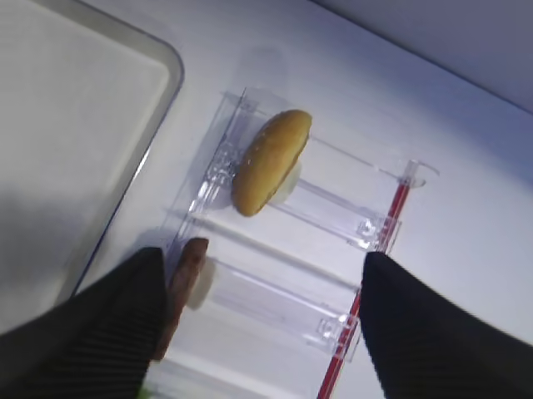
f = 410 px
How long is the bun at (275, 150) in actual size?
86 millimeters
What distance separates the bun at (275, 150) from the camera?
282 millimeters
